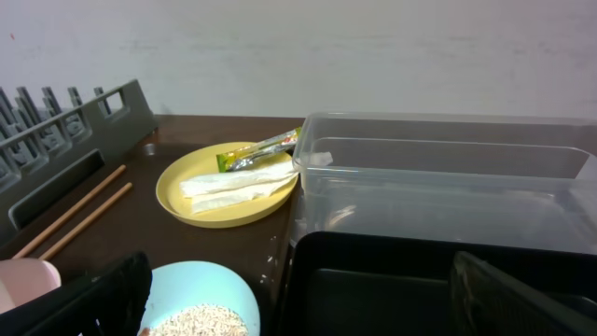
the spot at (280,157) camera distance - 0.438 m
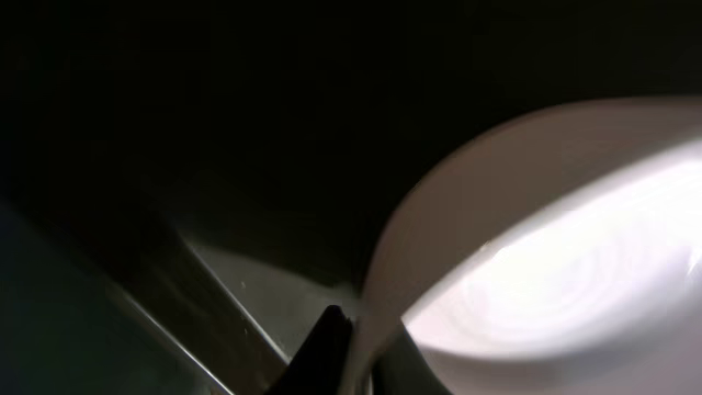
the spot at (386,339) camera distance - 0.073 m
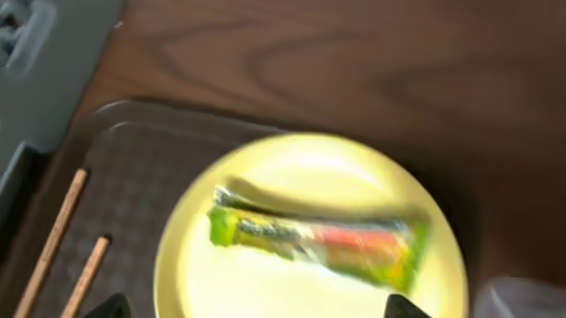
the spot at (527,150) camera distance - 0.289 m
